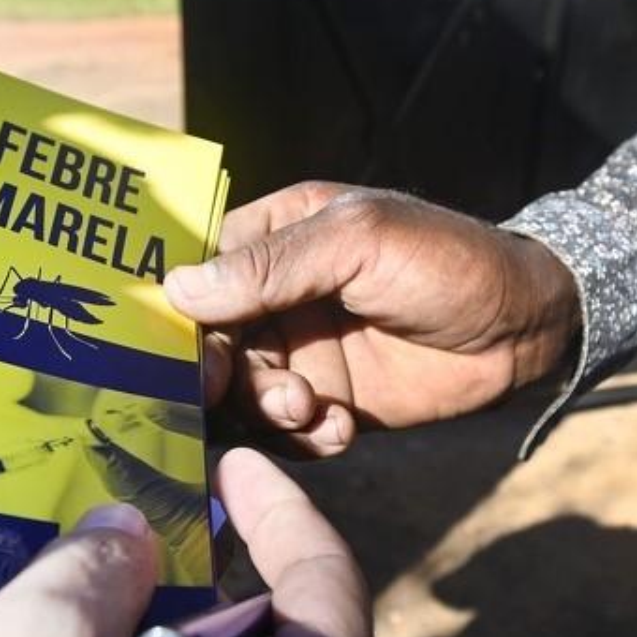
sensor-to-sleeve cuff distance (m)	0.539
